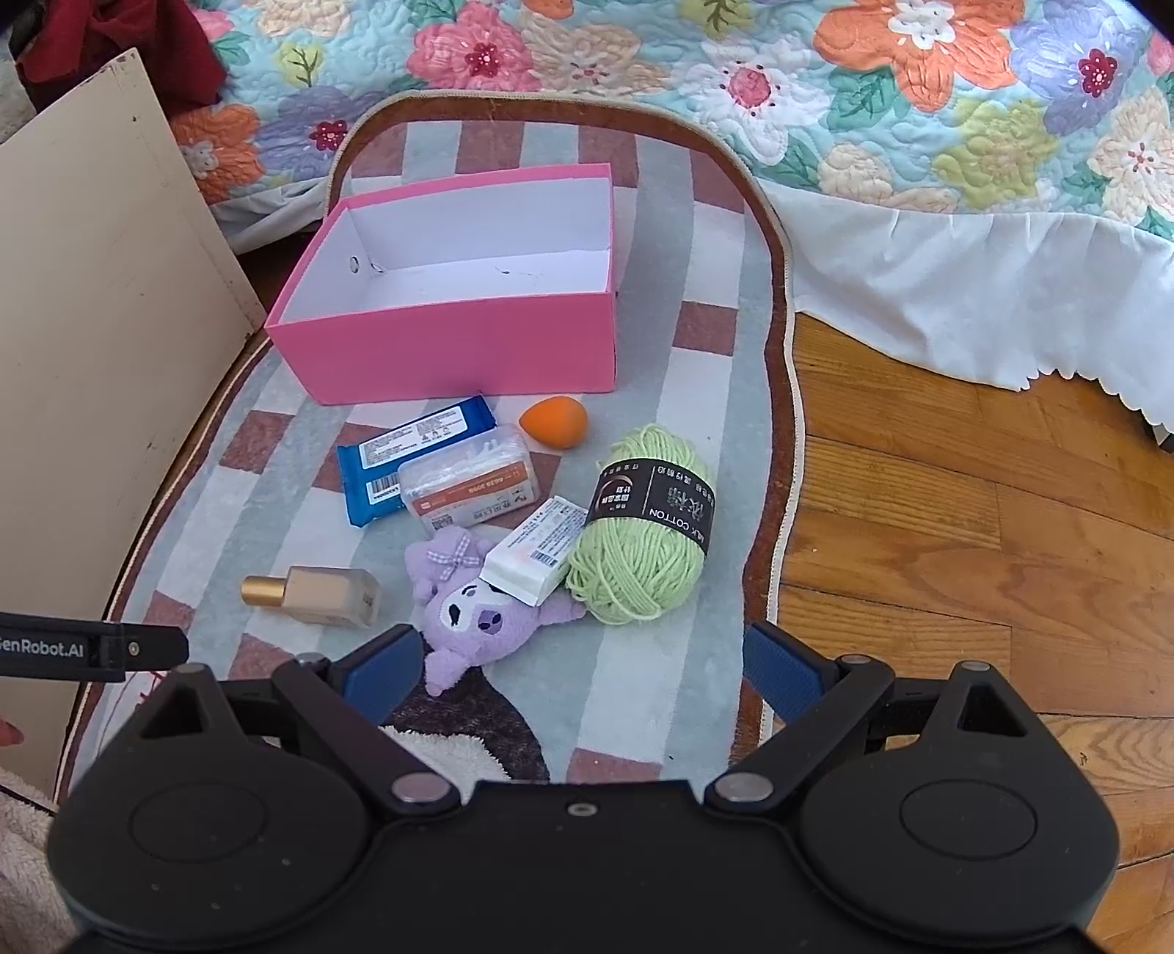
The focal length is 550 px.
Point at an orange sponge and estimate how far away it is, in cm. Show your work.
Pixel: (555, 423)
Opposite edges: (540, 400), (575, 447)
Apparent size = sqrt((575 - 540)**2 + (447 - 400)**2) = 59 px
Physical size ~ 4.3 cm
Depth = focal length * physical size / apparent size = 550 * 4.3 / 59 = 40.1 cm
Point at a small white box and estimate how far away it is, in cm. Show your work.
Pixel: (531, 551)
Opposite edges: (510, 532), (565, 561)
Apparent size = sqrt((565 - 510)**2 + (561 - 532)**2) = 62 px
Physical size ~ 4.0 cm
Depth = focal length * physical size / apparent size = 550 * 4.0 / 62 = 35.5 cm
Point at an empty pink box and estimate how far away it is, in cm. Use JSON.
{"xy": [456, 345], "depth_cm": 39.7}
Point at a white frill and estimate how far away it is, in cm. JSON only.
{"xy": [924, 271], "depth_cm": 38.8}
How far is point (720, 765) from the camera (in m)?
0.303
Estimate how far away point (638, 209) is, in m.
0.513
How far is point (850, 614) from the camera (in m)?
0.347
